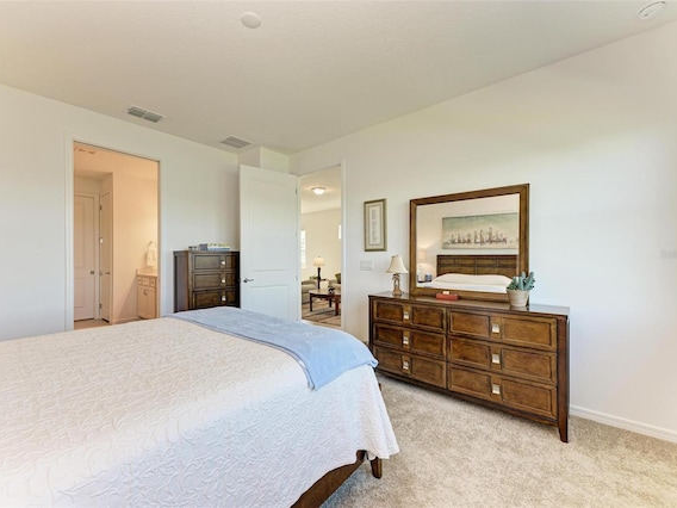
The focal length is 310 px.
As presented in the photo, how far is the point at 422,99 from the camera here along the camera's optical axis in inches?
118

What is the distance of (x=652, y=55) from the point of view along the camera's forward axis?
220 cm

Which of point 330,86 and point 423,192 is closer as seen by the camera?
point 330,86

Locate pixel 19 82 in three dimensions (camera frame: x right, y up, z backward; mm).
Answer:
(-2667, 1429, -2473)

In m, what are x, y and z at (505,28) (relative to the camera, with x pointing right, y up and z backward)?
(1.08, 1.47, -2.10)

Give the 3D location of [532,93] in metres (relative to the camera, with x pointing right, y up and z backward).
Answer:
(1.56, 1.30, -2.63)

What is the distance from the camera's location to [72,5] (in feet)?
5.69

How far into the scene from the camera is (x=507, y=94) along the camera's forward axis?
2742 mm

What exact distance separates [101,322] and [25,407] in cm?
527

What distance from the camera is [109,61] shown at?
2.24 meters

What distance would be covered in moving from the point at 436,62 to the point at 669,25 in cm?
141

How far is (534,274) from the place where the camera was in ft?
8.52

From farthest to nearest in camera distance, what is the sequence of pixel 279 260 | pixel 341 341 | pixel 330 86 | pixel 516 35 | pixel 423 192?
1. pixel 279 260
2. pixel 423 192
3. pixel 330 86
4. pixel 516 35
5. pixel 341 341

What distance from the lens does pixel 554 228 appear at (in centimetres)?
252

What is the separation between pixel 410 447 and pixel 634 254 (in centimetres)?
199

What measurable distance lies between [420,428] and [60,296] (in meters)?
3.33

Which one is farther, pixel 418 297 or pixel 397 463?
pixel 418 297

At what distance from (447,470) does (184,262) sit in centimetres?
314

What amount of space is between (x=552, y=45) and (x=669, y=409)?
2.55 metres

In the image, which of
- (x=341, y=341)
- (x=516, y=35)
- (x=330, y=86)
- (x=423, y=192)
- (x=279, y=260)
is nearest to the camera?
(x=341, y=341)

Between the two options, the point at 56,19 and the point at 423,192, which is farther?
the point at 423,192

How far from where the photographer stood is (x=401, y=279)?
3342 mm

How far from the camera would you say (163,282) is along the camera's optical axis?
3.61 metres
